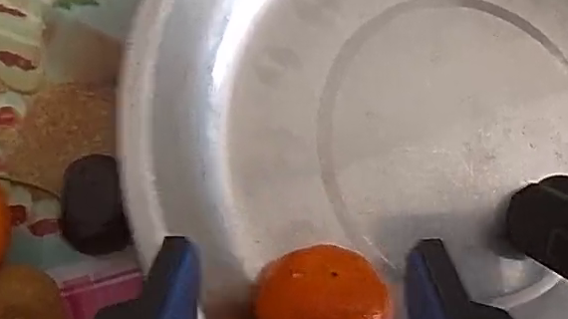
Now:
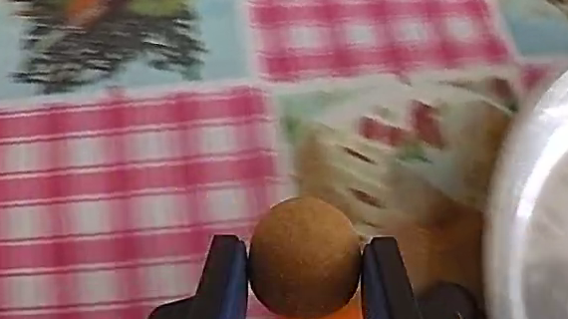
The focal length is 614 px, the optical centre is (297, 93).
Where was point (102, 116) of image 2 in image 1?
out of view
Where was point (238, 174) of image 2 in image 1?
out of view
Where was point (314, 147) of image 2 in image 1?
out of view
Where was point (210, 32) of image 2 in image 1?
out of view
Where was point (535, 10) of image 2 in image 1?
out of view
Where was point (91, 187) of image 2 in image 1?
out of view
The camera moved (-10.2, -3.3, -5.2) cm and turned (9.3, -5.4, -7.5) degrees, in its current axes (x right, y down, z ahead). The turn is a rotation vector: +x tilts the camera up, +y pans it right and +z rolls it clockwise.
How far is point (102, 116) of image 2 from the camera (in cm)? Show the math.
Same point in image 1: out of view, so can't triangulate
Estimated depth ≈ 23.9 cm
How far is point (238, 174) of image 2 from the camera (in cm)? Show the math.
Same point in image 1: out of view, so can't triangulate
Estimated depth ≈ 23.9 cm
